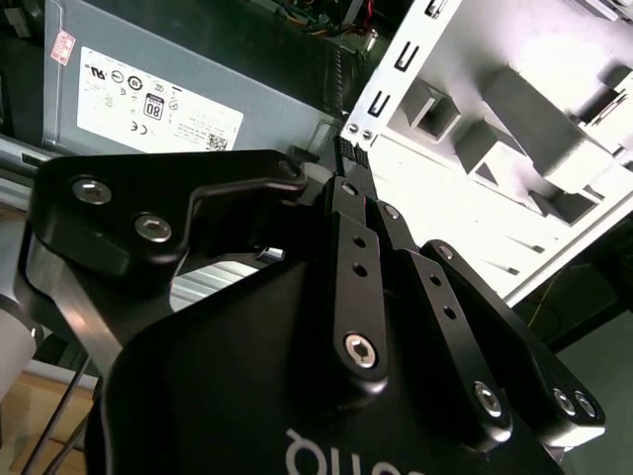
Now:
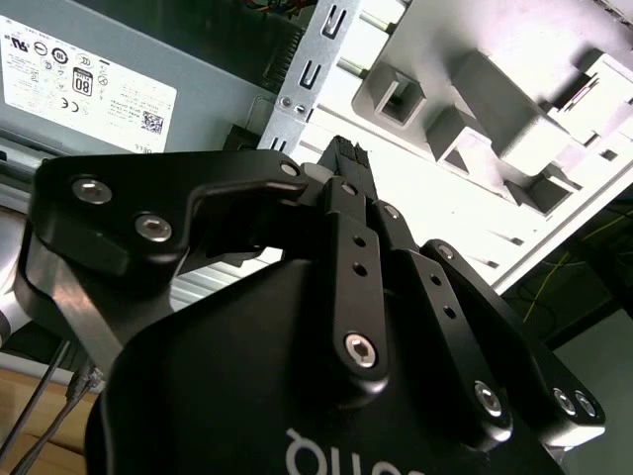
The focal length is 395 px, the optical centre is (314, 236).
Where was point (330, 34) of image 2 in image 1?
[402, 67]
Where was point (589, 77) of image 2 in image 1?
[617, 93]
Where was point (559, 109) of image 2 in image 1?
[586, 123]
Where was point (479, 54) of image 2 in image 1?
[510, 71]
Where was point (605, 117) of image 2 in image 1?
[629, 130]
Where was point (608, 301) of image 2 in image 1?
[613, 303]
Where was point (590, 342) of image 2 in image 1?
[596, 344]
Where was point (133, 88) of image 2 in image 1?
[201, 113]
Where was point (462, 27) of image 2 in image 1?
[495, 45]
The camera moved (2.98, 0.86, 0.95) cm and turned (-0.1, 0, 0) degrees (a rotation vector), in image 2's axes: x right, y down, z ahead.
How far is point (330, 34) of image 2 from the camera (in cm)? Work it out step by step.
Match in image 1: (402, 67)
Lens distortion: small
Without the rotation = (402, 67) rotated by (0.1, 0, 0) degrees = (402, 66)
Shift in x = 402 - 330 = 72 px
Pixels from centre = 402 - 314 = 88 px
Depth = (focal length * move right - pixels from centre * move ahead) / shift = (395 * 2.98 - 88 * 0.95) / 72 = (1177.1 - 83.6) / 72 = 1093.5 / 72 = 15.2 cm
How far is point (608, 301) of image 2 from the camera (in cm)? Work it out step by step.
Match in image 1: (613, 303)
Lens distortion: small
Without the rotation = (613, 303) rotated by (0.1, 0, 0) degrees = (613, 302)
Shift in x = 613 - 608 = 5 px, too small to triangulate
Estimated depth ≈ 163.8 cm
